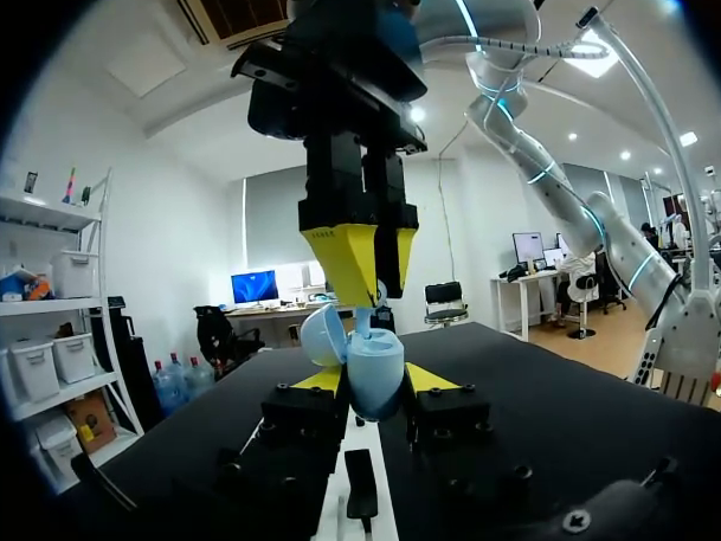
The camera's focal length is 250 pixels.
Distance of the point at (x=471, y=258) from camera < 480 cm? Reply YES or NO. YES
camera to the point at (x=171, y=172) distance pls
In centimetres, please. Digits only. 188.6
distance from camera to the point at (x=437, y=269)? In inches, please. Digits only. 104.8
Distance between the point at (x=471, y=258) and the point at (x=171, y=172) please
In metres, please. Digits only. 3.452
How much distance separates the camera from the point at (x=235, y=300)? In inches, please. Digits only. 101.9
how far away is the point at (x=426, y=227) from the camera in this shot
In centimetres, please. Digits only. 270.2
